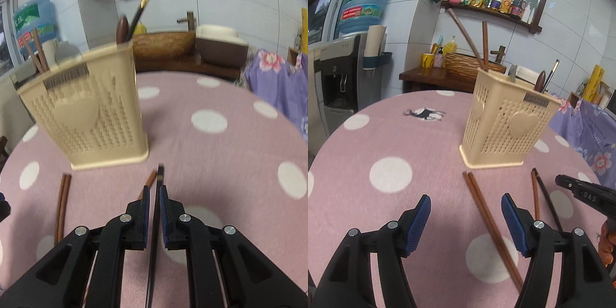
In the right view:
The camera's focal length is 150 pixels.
Checking the woven basin seen at (466,64) against the black chopstick seen at (549,199), the farther from the camera turns out to be the woven basin.
Seen from the camera, the pink dotted table seen at (371,142) lies at a depth of 24.1 cm.
From where the picture was taken, point (484,71) is about 17.0 cm away.
Relative to the camera, point (560,166) sits at a depth of 32.7 cm.
Weighing the brown stick seen at (535,197) against point (586,176) for camera distance, the nearer is the brown stick seen at (535,197).
The cream perforated utensil holder seen at (503,128) lies at roughly 20.3 cm from the camera.
The camera is separated from point (478,227) by 17.2 cm.
Relative to the camera, point (393,160) sits at a depth of 22.4 cm.
